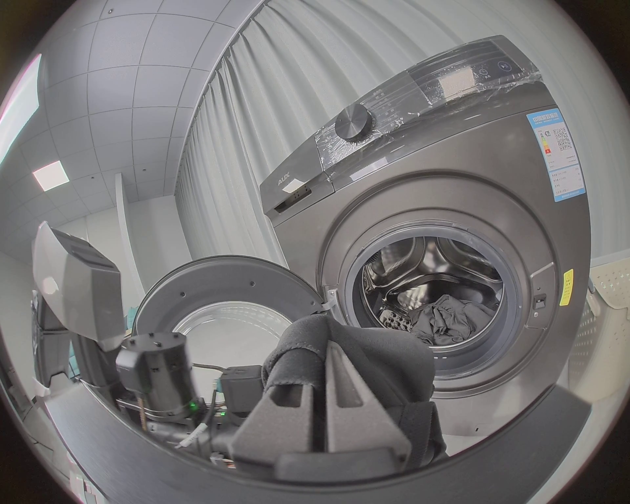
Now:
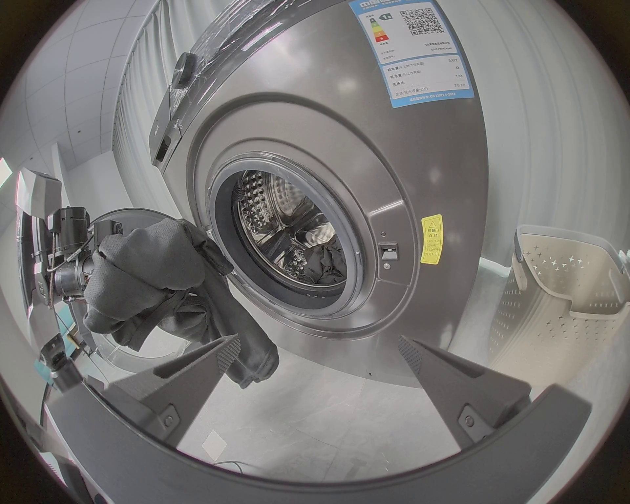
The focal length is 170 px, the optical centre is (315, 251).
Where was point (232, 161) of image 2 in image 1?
[410, 226]
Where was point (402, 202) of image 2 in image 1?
[553, 263]
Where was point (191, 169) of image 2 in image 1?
[334, 226]
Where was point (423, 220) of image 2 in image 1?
[564, 274]
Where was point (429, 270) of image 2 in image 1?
[561, 310]
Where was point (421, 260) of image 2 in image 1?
[560, 303]
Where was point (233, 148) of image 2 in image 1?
[411, 213]
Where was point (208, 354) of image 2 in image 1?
on the gripper
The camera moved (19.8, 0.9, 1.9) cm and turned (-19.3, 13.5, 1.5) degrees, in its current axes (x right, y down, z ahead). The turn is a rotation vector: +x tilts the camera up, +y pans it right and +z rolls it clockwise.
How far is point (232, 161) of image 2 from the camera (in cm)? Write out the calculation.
Same point in image 1: (410, 226)
Lens distortion: too large to triangulate
Depth by eye ≈ 20.9 cm
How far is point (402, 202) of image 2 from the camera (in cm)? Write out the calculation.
Same point in image 1: (553, 263)
Lens distortion: too large to triangulate
Depth by eye ≈ 14.4 cm
